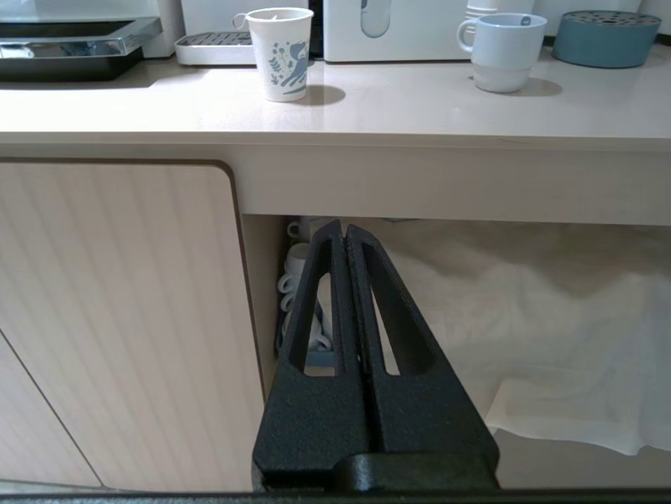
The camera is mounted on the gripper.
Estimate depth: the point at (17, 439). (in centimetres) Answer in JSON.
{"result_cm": 90.6}

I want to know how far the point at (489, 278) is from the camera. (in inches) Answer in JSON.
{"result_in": 29.7}

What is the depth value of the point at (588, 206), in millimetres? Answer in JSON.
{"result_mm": 521}

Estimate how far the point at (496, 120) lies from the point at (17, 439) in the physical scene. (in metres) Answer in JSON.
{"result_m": 1.075}

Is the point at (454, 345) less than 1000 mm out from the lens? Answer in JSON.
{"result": true}

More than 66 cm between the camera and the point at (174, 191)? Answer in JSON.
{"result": false}

